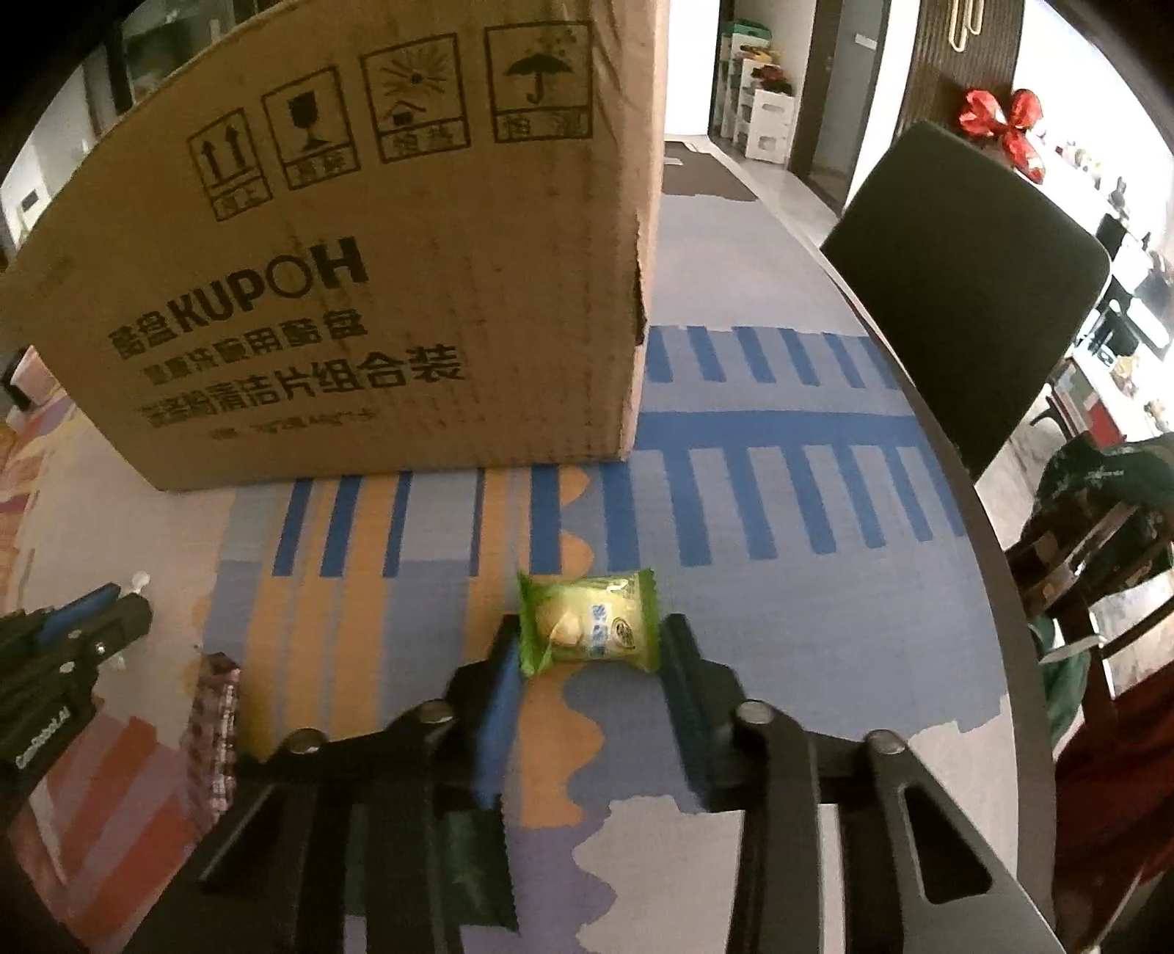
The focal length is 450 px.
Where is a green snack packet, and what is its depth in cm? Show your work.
Pixel: (593, 617)
Endpoints: (521, 625), (658, 620)
Size in pixels = √((658 − 521)² + (625 − 620)²) = 137 px
True size ≈ 3.7 cm
Depth = focal length × true size ÷ size in pixels = 450 × 3.7 ÷ 137 = 12.2 cm
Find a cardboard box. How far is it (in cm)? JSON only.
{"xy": [368, 240], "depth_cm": 7.2}
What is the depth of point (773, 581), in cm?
13.5
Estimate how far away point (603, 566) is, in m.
0.139
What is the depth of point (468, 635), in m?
0.127
